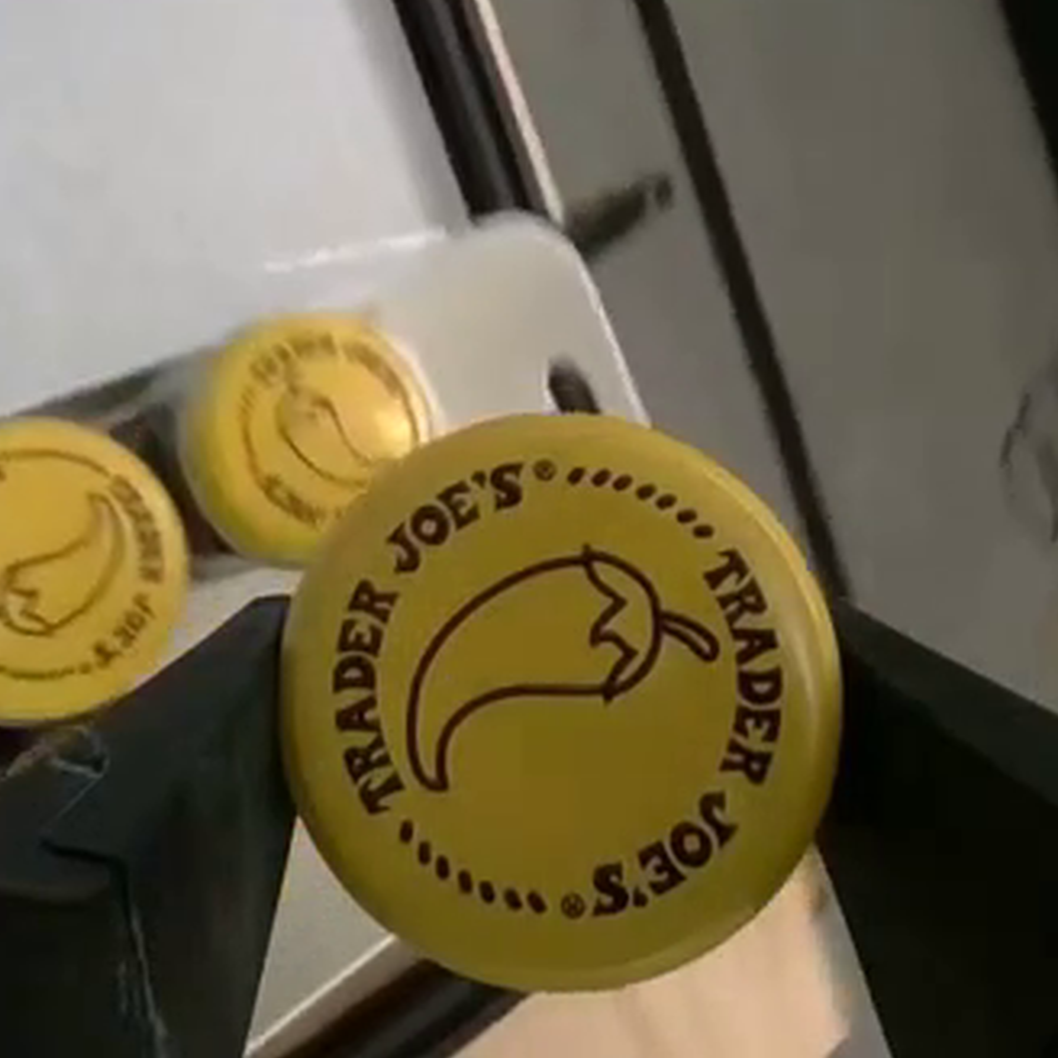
Toward the yellow-lidded jar at (311, 398) in the image: is the round yellow lid at (569, 701) moved up or down?
Answer:
up
I'm trying to figure out the layout here. Is the round yellow lid at (569, 701) on the left or the right of the yellow-lidded jar at (311, 398) in the photo?
Answer:
right
Tell me whether the round yellow lid at (569, 701) has to head closer to the camera or farther from the camera to reach the yellow-lidded jar at (311, 398).
Answer:
farther
Is the round yellow lid at (569, 701) over 0.02 meters across?
Answer:
yes
